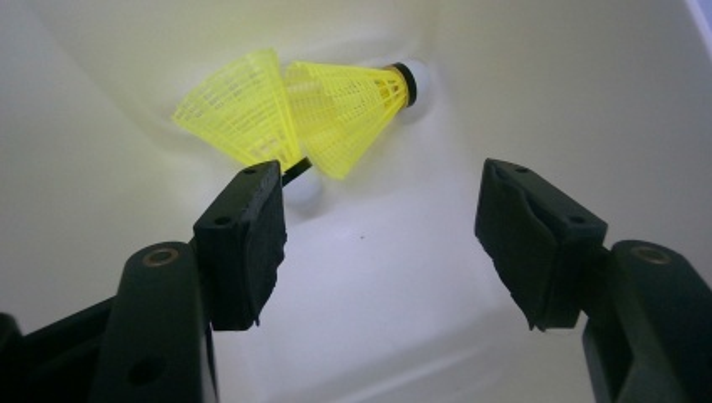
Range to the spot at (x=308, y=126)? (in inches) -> About 7.5in
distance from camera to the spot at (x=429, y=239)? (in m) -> About 0.218m
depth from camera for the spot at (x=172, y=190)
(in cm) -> About 22.1cm
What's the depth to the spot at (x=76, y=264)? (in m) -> About 0.217m
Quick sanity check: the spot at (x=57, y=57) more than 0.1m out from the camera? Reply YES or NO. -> YES
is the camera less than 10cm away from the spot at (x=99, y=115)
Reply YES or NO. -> NO
